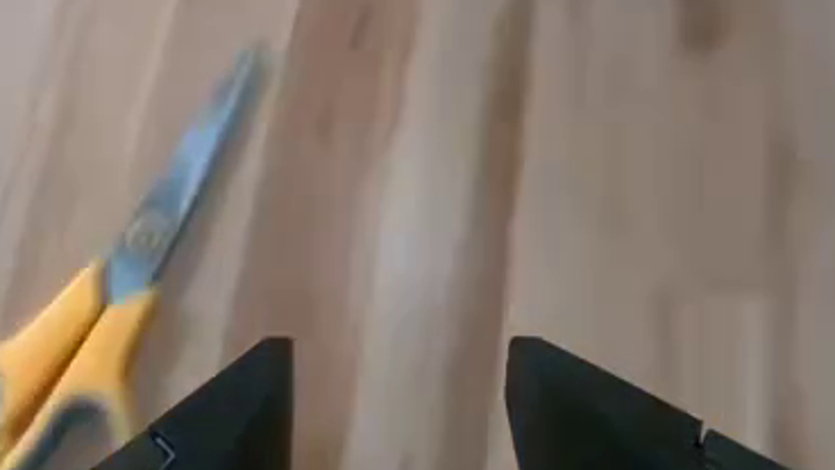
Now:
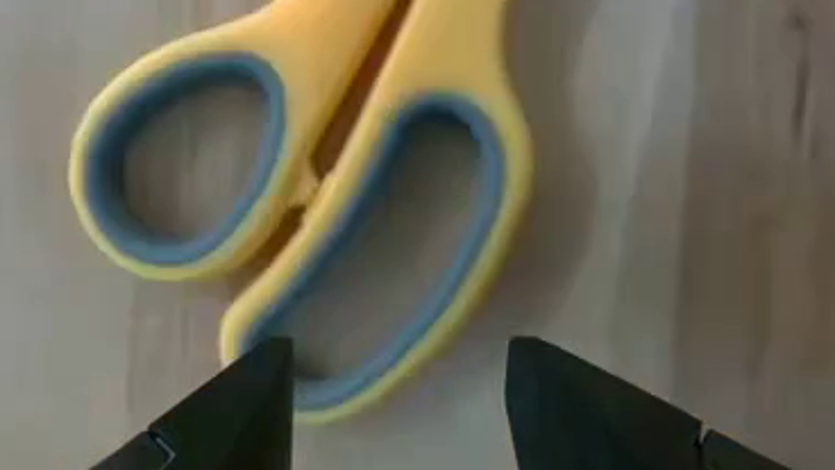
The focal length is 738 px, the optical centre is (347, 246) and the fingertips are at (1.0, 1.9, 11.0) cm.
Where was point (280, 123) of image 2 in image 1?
out of view
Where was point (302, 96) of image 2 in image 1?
[9, 396]
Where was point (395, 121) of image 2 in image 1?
[61, 410]
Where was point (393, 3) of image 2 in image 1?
[67, 352]
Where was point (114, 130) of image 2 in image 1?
out of view
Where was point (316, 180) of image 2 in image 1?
[6, 445]
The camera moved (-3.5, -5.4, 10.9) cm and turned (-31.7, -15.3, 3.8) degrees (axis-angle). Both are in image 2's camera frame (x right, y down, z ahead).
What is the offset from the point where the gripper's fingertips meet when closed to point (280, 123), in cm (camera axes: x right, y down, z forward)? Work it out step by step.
Same point in image 1: out of view, so can't triangulate
Estimated depth ≈ 12.2 cm
Right of the camera = (x - centre x) · depth / focal length = (280 - 347) · 12.2 / 738 = -1.1 cm
Down from the camera = (y - centre y) · depth / focal length = (123 - 246) · 12.2 / 738 = -2.0 cm
From the fingertips = (right, down, depth) - fingertips = (-1.1, -2.0, 12.2) - (1.0, 1.9, 11.0) = (-2.1, -3.9, 1.2) cm
Between the fingers? no
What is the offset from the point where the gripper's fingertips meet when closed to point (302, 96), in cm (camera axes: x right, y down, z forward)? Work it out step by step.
Same point in image 1: (9, 396)
Lens distortion: small
Corrected for the turn = (9, 396) rotated by (31.7, 15.3, -3.8) degrees = (219, -8)
Shift in y = -8 - 96 = -104 px
Pixels from centre = -8 - 246 = -254 px
Depth = (focal length · move down - pixels from centre · move ahead) / shift = (738 · (-5.4) - (-254) · 10.9) / (-104) = (-3985.2 - (-2768.6)) / (-104) = -1216.6 / (-104) = 11.7 cm
Right of the camera = (x - centre x) · depth / focal length = (302 - 347) · 11.7 / 738 = -0.7 cm
Down from the camera = (y - centre y) · depth / focal length = (96 - 246) · 11.7 / 738 = -2.4 cm
From the fingertips = (right, down, depth) - fingertips = (-0.7, -2.4, 11.7) - (1.0, 1.9, 11.0) = (-1.7, -4.3, 0.7) cm
Between the fingers? no
